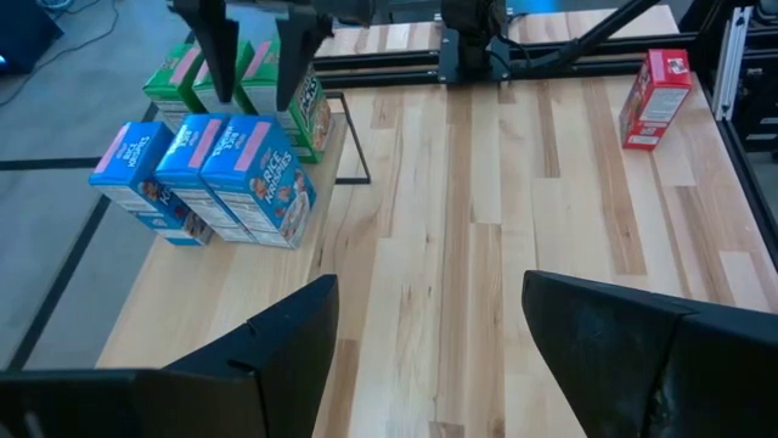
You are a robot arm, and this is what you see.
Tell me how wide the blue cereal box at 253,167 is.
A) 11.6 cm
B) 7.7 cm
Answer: B)
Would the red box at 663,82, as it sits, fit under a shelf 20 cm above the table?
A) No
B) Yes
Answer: B)
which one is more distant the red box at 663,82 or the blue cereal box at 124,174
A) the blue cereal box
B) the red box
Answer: B)
